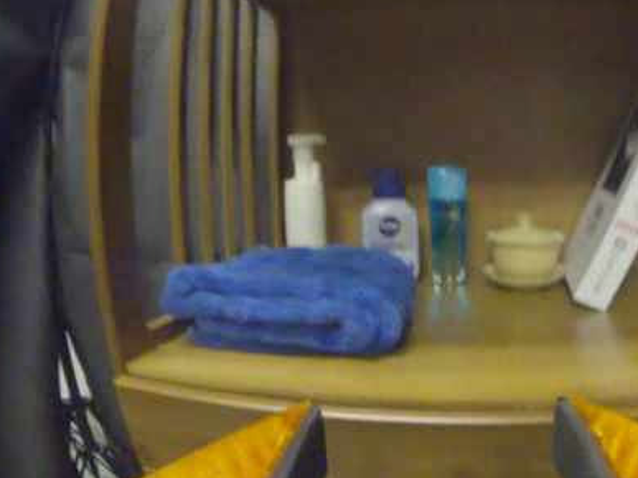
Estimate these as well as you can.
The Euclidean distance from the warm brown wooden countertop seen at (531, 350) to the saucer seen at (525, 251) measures 16 centimetres.
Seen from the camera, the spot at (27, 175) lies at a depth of 70 centimetres.
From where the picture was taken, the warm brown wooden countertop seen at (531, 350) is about 36 centimetres away.
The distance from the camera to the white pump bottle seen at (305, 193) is 58 centimetres.
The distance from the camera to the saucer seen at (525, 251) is 49 centimetres.
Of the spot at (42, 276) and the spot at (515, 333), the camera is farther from the spot at (42, 276).
